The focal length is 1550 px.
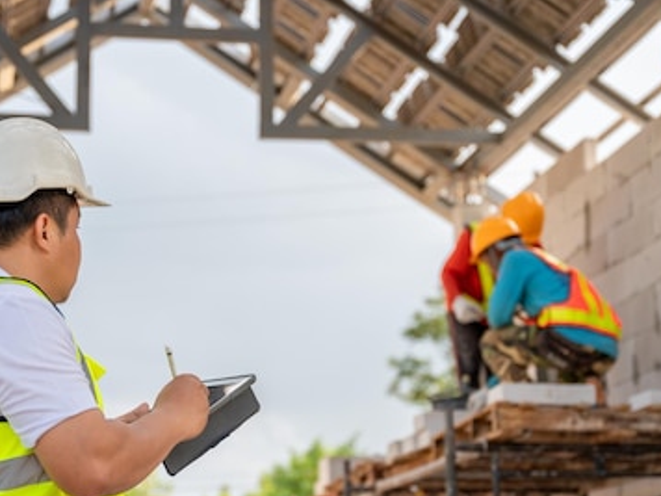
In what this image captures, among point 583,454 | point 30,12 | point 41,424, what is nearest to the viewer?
point 41,424

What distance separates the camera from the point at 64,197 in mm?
2474

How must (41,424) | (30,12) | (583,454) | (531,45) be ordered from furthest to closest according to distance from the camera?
(30,12), (531,45), (583,454), (41,424)

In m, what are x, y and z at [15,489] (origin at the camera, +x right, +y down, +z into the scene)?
(-0.46, 0.35, 2.23)

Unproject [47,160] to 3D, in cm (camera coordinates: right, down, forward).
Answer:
(-45, -14, 244)

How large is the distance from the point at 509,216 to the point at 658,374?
1.45 m

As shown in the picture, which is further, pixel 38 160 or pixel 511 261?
pixel 511 261

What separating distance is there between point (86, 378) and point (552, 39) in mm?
9847

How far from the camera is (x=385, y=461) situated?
10.1 m

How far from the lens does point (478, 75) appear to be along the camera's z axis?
42.1 feet

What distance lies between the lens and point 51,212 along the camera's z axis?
2.46 metres

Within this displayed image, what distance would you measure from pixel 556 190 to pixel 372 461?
279cm

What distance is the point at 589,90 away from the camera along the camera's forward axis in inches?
454

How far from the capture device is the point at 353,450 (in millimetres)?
29187

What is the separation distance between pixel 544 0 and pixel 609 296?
88.4 inches

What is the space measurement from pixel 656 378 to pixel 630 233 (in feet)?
3.38

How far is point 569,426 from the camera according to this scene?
790 cm

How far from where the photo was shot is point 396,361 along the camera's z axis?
32.9 meters

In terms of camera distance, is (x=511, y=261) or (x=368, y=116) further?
(x=368, y=116)

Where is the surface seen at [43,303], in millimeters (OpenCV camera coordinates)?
(-423, 82, 2271)

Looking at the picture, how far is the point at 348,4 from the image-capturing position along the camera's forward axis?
42.8ft

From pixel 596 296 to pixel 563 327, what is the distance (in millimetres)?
402

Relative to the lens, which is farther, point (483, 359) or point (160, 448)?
point (483, 359)
